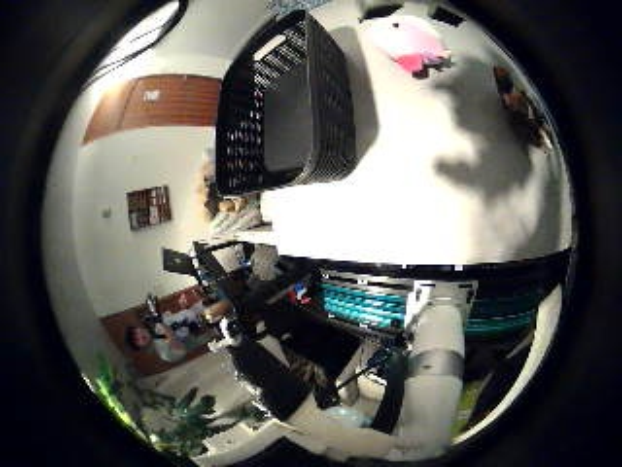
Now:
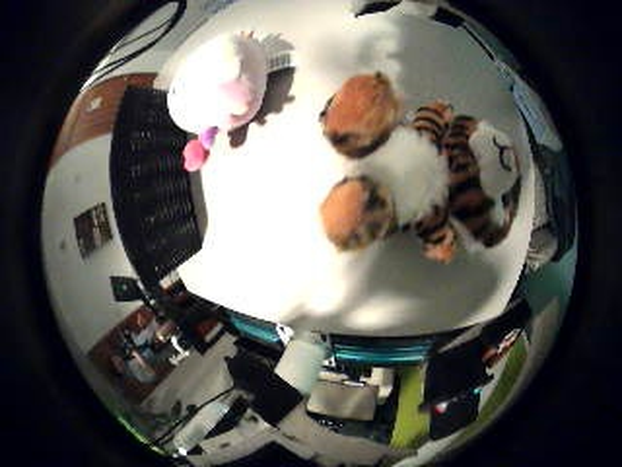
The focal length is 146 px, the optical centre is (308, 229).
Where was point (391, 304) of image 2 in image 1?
out of view
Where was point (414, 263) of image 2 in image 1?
out of view
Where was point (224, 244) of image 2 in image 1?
[399, 157]
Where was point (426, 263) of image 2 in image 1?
out of view
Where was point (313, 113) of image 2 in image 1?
out of view
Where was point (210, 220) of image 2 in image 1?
[382, 135]
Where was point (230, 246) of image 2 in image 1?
[408, 158]
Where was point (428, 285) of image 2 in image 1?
out of view
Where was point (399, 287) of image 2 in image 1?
out of view
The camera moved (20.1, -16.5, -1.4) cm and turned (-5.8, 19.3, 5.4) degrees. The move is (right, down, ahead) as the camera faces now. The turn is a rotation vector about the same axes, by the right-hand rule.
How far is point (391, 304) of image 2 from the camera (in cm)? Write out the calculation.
Same point in image 1: out of view, so can't triangulate
Depth by eye ~ 15.7 cm
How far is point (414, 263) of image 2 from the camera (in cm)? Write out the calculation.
Same point in image 1: out of view, so can't triangulate
Depth by eye ~ 13.3 cm
